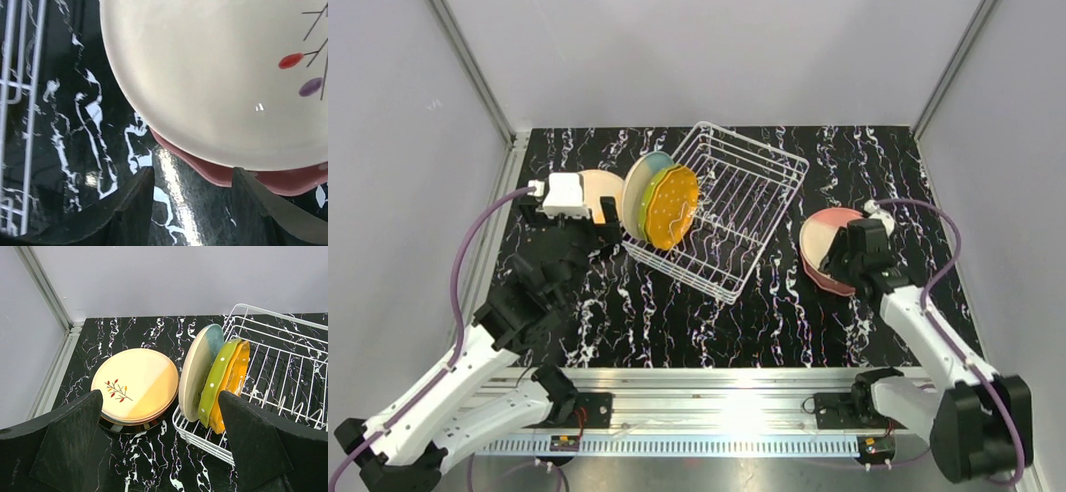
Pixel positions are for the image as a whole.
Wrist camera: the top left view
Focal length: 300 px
aim check on the pink scalloped plate @ (308,177), tolerance 3.7 cm
Options: Yes | No
No
so is the cream sprig plate @ (269,46) left of the tool tip or what
Options: Yes | No
No
What is the depth gap between the gripper fingertips and the cream sprig plate @ (269,46), along the approach direction only?
Options: 16.3 cm | 34.6 cm | 7.7 cm
7.7 cm
Determine if the end effector, advanced 5 cm along its pointing direction, would still be short of the pink scalloped plate @ (308,177).
Options: No | Yes
No
